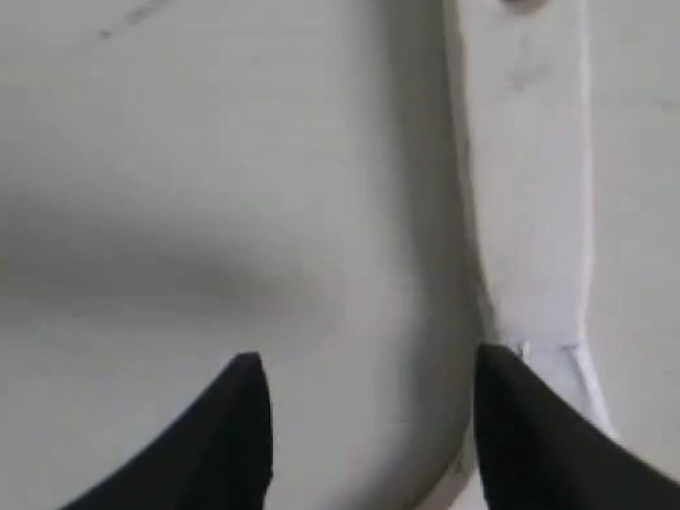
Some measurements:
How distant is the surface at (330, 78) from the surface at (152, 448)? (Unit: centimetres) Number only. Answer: 8.1
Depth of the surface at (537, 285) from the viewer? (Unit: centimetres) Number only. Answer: 14.1
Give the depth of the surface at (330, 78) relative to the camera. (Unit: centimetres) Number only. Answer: 13.4
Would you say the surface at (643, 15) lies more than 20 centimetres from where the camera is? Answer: no
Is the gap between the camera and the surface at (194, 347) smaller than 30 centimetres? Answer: yes
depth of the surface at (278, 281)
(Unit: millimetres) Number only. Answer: 151
